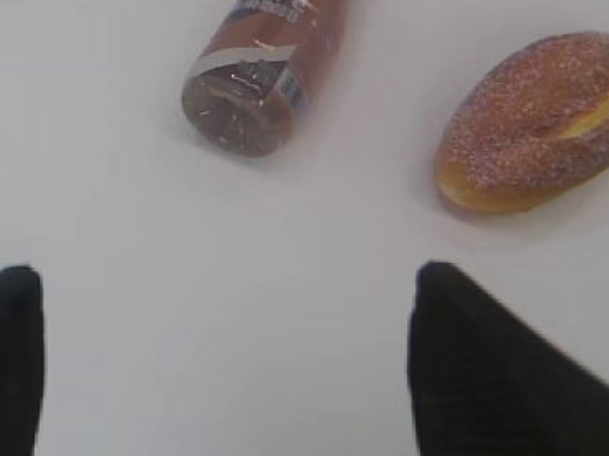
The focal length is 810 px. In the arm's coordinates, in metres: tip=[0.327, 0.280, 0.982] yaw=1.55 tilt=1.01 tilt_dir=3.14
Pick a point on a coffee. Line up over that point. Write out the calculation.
Coffee: at (275, 55)
Where the gripper would land: below the picture
Offset right in the picture ≈ 0.022 m
Offset up in the picture ≈ 0.198 m
Picture right, in the arm's axes = (cos(yaw), sin(yaw)) = (cos(1.55), sin(1.55)) = (0.021, 1.000)
Picture up, in the arm's axes = (-sin(yaw), cos(yaw)) = (-1.000, 0.021)
Move = offset right · picture right + offset up · picture up = 0.022 · (0.021, 1.000) + 0.198 · (-1.000, 0.021) = (-0.198, 0.026) m
New position = tip + move = (0.327, 0.280) + (-0.198, 0.026) = (0.129, 0.306) m
Distance to move = √((-0.198)² + 0.026²) = 0.200 m
Lined up already (within 0.02 m)? 0.200 ≥ 0.02, so no
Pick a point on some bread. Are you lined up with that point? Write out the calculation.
Bread: at (545, 121)
Where the gripper would land: below the picture
Offset right in the picture ≈ 0.135 m
Offset up in the picture ≈ 0.160 m
Picture right, in the arm's axes = (cos(yaw), sin(yaw)) = (cos(1.55), sin(1.55)) = (0.021, 1.000)
Picture up, in the arm's axes = (-sin(yaw), cos(yaw)) = (-1.000, 0.021)
Move = offset right · picture right + offset up · picture up = 0.135 · (0.021, 1.000) + 0.160 · (-1.000, 0.021) = (-0.157, 0.138) m
New position = tip + move = (0.327, 0.280) + (-0.157, 0.138) = (0.170, 0.418) m
Distance to move = √((-0.157)² + 0.138²) = 0.209 m
Lined up (within 0.02 m)? 0.209 ≥ 0.02, so no
